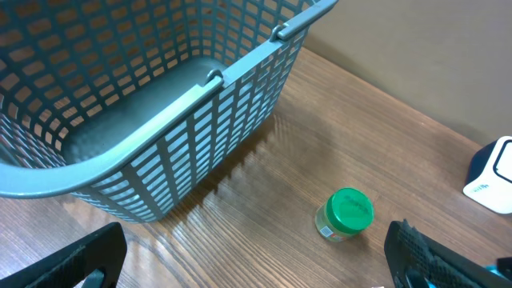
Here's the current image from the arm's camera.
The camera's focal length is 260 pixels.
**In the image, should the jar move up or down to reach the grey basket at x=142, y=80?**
Up

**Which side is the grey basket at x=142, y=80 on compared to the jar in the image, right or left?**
Left

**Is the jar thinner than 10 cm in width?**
Yes

